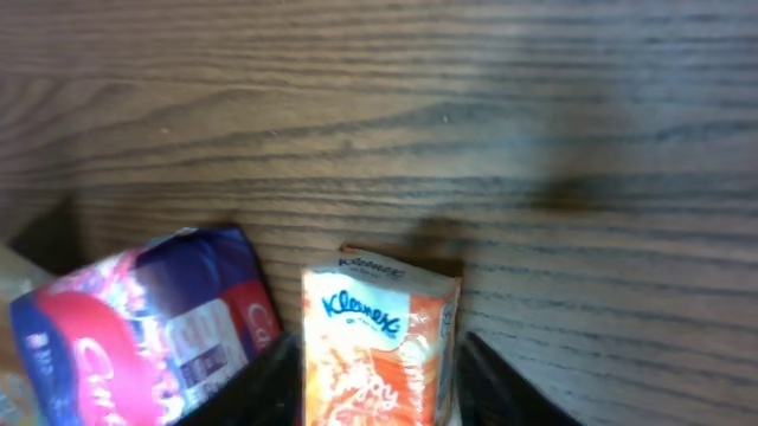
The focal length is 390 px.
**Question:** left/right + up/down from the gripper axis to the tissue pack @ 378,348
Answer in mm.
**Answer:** 1 to the right / 21 down

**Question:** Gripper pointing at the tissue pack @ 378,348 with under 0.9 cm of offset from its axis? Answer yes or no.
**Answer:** No

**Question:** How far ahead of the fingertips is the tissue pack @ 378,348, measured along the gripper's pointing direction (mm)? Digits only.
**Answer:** 23

